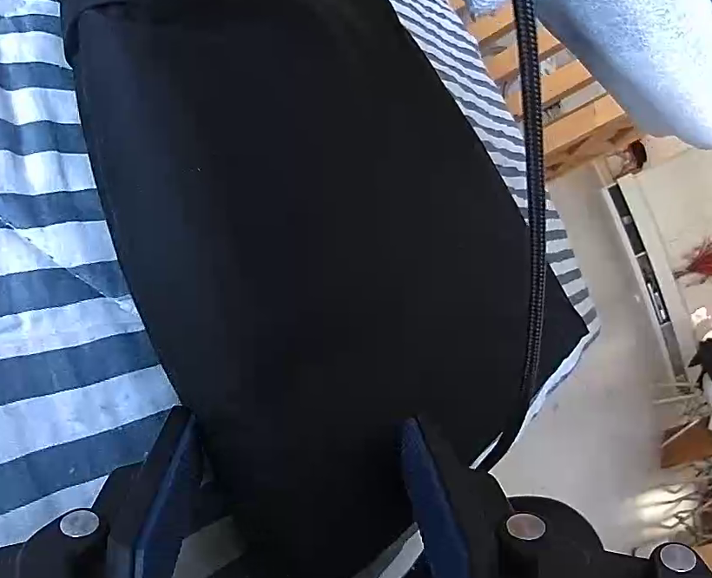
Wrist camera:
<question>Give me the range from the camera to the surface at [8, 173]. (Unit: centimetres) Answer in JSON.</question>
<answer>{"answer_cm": 11.2}</answer>
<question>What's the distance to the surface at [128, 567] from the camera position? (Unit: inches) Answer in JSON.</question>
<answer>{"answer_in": 2.4}</answer>
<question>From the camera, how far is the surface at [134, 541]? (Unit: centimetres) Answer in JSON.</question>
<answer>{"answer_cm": 6.6}</answer>
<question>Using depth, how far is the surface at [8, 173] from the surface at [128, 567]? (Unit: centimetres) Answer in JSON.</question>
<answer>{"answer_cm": 10.3}</answer>
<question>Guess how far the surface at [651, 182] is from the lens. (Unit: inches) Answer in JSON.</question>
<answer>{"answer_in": 139.7}</answer>
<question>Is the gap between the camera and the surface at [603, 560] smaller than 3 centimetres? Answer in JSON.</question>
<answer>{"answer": false}</answer>
